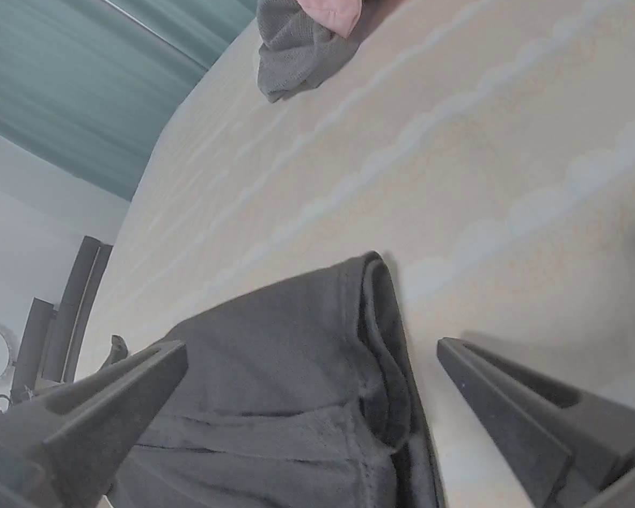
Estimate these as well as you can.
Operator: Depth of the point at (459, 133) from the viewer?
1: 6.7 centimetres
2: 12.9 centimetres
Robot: 2
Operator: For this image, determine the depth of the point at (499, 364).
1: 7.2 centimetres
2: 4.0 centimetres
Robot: 1
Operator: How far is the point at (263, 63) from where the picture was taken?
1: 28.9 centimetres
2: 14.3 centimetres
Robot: 1
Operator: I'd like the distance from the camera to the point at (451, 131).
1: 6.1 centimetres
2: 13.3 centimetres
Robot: 2
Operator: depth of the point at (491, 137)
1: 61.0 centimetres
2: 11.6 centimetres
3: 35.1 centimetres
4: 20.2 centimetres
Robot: 2
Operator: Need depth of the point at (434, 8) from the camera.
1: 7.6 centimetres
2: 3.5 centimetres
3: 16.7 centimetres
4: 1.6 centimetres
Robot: 3
